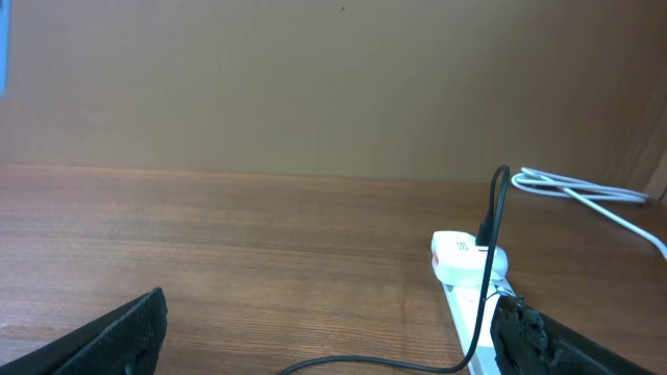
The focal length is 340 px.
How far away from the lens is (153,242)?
439 millimetres

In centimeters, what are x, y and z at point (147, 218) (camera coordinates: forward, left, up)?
(49.3, 26.8, -4.6)

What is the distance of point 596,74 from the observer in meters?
0.54

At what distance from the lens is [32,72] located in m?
0.59

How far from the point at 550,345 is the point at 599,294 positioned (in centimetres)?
40.3

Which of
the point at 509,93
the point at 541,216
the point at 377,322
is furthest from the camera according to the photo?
the point at 509,93

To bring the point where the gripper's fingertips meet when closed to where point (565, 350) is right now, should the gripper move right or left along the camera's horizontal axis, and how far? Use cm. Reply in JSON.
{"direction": "right", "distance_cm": 4.7}

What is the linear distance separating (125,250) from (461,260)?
0.40 metres

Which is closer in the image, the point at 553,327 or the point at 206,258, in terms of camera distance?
the point at 553,327

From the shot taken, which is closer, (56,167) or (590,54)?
(590,54)

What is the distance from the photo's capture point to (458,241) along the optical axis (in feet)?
1.16

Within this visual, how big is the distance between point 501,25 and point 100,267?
64.6 centimetres

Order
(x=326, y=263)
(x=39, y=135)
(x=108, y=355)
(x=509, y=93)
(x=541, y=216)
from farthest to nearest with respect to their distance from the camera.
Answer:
1. (x=39, y=135)
2. (x=509, y=93)
3. (x=541, y=216)
4. (x=326, y=263)
5. (x=108, y=355)

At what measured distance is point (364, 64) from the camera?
0.55 m

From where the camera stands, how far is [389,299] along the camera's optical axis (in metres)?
0.36

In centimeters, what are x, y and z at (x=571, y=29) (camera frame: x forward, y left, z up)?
(51.4, -37.1, 24.1)

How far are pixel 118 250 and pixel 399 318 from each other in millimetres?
350

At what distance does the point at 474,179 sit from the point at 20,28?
0.83 m

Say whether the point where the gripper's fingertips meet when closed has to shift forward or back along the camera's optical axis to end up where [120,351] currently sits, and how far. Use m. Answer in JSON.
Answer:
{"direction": "back", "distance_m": 0.020}

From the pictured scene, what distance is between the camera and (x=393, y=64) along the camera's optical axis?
0.55 m

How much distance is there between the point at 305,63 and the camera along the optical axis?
55.7cm

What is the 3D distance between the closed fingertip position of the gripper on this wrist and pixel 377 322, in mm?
258

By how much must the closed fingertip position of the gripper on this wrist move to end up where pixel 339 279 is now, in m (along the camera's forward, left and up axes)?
(0.290, -0.010, -0.071)

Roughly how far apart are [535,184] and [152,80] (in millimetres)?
700

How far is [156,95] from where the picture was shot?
1.947 ft

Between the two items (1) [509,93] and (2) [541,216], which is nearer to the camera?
(2) [541,216]

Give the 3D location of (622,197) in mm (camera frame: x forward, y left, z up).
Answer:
(574, -502, -18)
